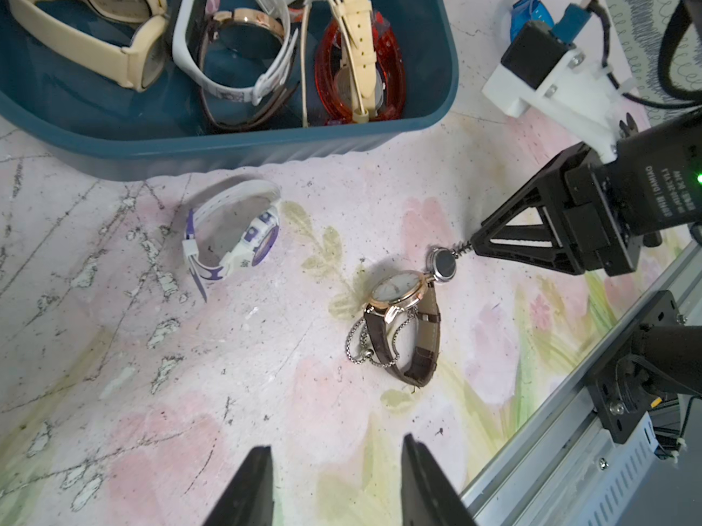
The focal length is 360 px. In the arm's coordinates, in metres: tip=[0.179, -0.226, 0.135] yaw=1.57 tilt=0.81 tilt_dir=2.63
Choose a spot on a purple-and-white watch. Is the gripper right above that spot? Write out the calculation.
Purple-and-white watch: at (257, 240)
Where the gripper would land: (236, 403)
Gap right in the picture ≈ -0.001 m
Gap up in the picture ≈ 0.080 m
Picture right, in the arm's axes = (cos(yaw), sin(yaw)) = (cos(1.57), sin(1.57)) = (0.001, 1.000)
Picture up, in the arm's axes = (-sin(yaw), cos(yaw)) = (-1.000, 0.001)
Move = gap right × picture right + gap up × picture up = -0.001 × (0.001, 1.000) + 0.080 × (-1.000, 0.001) = (-0.080, -0.001) m
Goal = tip + move = (0.179, -0.226) + (-0.080, -0.001) = (0.099, -0.227) m
Distance to move = √((-0.080)² + (-0.001)²) = 0.080 m
Lined up (within 0.02 m)? 0.080 ≥ 0.02, so no
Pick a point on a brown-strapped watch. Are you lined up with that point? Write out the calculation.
Brown-strapped watch: at (405, 294)
Where the gripper would land: (236, 403)
Gap right in the picture ≈ 0.101 m
Gap up in the picture ≈ 0.061 m
Picture right, in the arm's axes = (cos(yaw), sin(yaw)) = (cos(1.57), sin(1.57)) = (0.001, 1.000)
Picture up, in the arm's axes = (-sin(yaw), cos(yaw)) = (-1.000, 0.001)
Move = gap right × picture right + gap up × picture up = 0.101 × (0.001, 1.000) + 0.061 × (-1.000, 0.001) = (-0.061, 0.101) m
Goal = tip + move = (0.179, -0.226) + (-0.061, 0.101) = (0.118, -0.125) m
Distance to move = √((-0.061)² + 0.101²) = 0.118 m
Lined up (within 0.02 m)? 0.118 ≥ 0.02, so no
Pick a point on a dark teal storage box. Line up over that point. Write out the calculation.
Dark teal storage box: at (38, 81)
Where the gripper would land: (236, 403)
Gap right in the picture ≈ -0.107 m
Gap up in the picture ≈ 0.150 m
Picture right, in the arm's axes = (cos(yaw), sin(yaw)) = (cos(1.57), sin(1.57)) = (0.001, 1.000)
Picture up, in the arm's axes = (-sin(yaw), cos(yaw)) = (-1.000, 0.001)
Move = gap right × picture right + gap up × picture up = -0.107 × (0.001, 1.000) + 0.150 × (-1.000, 0.001) = (-0.150, -0.107) m
Goal = tip + move = (0.179, -0.226) + (-0.150, -0.107) = (0.029, -0.333) m
Distance to move = √((-0.150)² + (-0.107)²) = 0.184 m
Lined up already (within 0.02 m)? 0.184 ≥ 0.02, so no
